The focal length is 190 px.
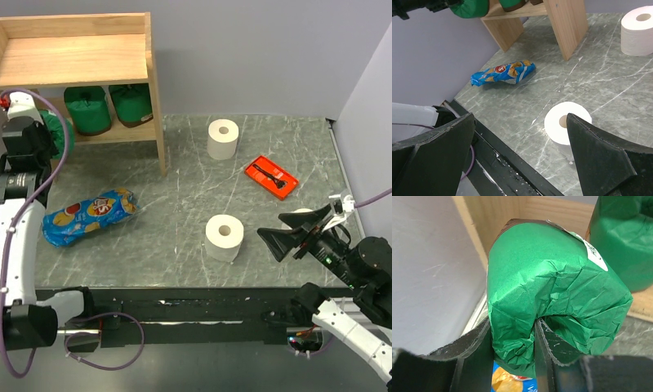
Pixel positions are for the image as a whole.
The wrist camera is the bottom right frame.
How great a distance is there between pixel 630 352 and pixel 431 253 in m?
0.483

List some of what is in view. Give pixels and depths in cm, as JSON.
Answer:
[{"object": "green roll", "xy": [552, 309], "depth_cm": 12.0}]

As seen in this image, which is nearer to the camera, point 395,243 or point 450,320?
point 395,243

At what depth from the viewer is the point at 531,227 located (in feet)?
0.479

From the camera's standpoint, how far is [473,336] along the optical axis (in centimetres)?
9.7

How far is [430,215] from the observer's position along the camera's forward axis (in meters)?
0.284

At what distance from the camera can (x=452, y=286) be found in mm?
406

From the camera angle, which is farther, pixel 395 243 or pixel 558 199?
pixel 558 199

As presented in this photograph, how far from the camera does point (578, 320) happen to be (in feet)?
0.429

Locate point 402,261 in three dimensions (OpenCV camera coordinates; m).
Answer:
(-0.172, -0.048, 0.267)

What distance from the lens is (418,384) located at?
0.146 feet

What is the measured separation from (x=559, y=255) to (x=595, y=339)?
70 mm

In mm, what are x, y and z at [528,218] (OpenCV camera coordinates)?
(11, -144, 354)

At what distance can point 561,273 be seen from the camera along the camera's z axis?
0.111 metres

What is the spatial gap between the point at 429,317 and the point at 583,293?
338mm

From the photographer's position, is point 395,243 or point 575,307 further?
point 395,243

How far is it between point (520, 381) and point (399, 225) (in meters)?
0.358

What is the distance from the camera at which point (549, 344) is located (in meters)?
0.087
